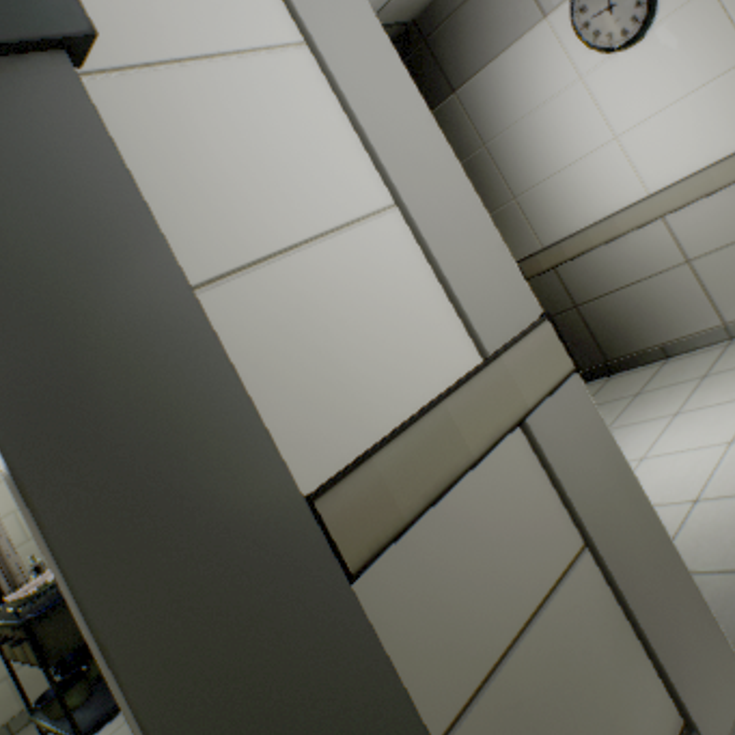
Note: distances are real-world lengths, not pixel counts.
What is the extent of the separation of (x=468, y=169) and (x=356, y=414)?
14.7 ft

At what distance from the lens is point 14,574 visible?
5.60 metres

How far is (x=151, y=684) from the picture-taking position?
3.68ft

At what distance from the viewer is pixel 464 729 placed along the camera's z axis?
1511 millimetres

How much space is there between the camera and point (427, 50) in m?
5.31

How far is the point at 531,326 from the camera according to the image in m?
1.89

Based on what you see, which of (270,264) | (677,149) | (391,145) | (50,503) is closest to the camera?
(50,503)

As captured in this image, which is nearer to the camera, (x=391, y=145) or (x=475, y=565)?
(x=475, y=565)

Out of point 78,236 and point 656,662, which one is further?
point 656,662

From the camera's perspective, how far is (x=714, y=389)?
4101mm

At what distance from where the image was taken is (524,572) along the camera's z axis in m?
1.71

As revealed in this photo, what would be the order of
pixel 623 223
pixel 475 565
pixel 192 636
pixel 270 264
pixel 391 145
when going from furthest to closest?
1. pixel 623 223
2. pixel 391 145
3. pixel 475 565
4. pixel 270 264
5. pixel 192 636

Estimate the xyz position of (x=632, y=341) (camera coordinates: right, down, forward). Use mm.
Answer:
(2044, -230, 5286)

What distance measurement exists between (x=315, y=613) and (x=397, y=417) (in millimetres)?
468

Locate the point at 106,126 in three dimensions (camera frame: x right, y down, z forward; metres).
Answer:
(-0.53, -0.50, 1.36)

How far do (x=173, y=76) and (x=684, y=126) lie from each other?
389 cm

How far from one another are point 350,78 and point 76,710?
3.83 metres

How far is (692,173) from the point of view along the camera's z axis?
434cm

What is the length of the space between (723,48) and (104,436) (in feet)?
14.2

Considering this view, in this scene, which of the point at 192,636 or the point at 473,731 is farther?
the point at 473,731

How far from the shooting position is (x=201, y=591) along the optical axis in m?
1.19

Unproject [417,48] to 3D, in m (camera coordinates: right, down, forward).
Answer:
(0.42, -2.66, 5.37)

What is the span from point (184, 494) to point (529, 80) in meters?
4.59
